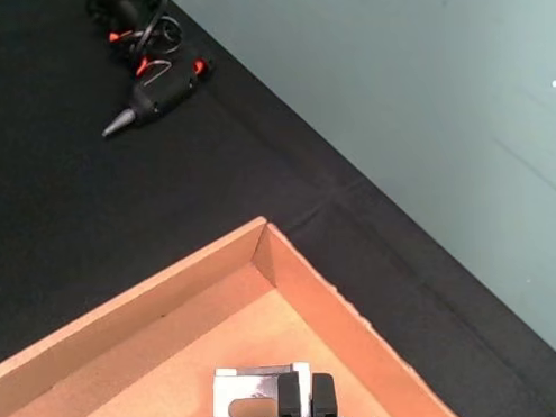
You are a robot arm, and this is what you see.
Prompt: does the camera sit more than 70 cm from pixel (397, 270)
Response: Nope.

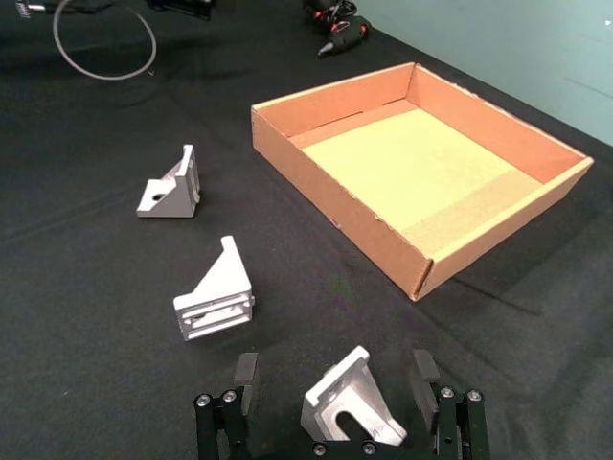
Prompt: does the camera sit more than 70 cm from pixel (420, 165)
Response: Nope.

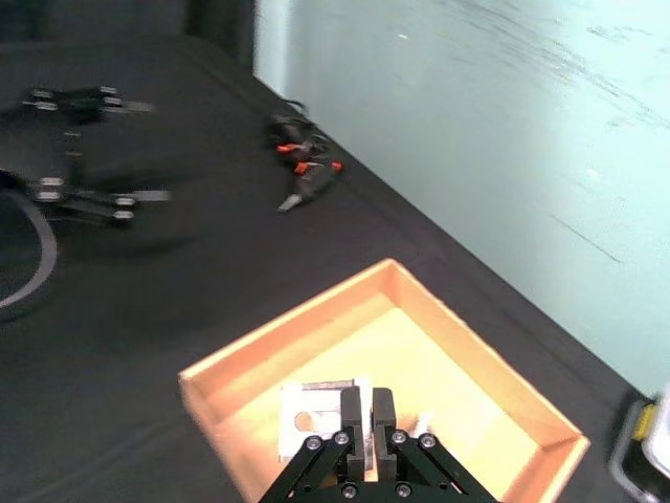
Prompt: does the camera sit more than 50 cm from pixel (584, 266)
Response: Yep.

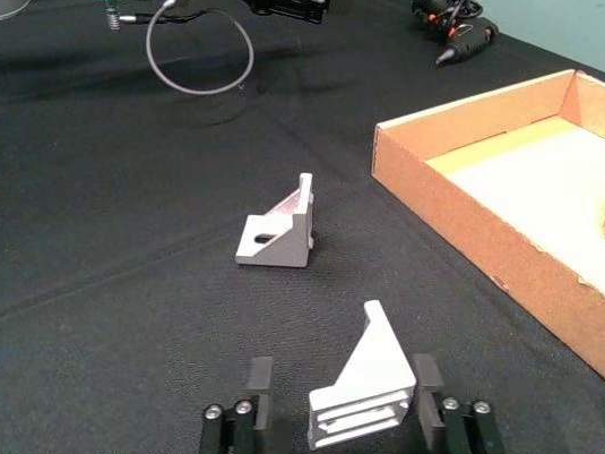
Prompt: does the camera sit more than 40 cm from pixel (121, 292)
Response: Nope.

